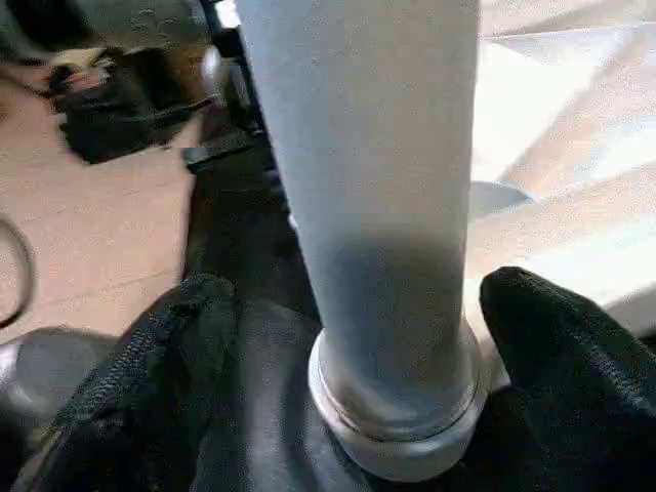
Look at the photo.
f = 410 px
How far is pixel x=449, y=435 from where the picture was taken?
11.5 cm

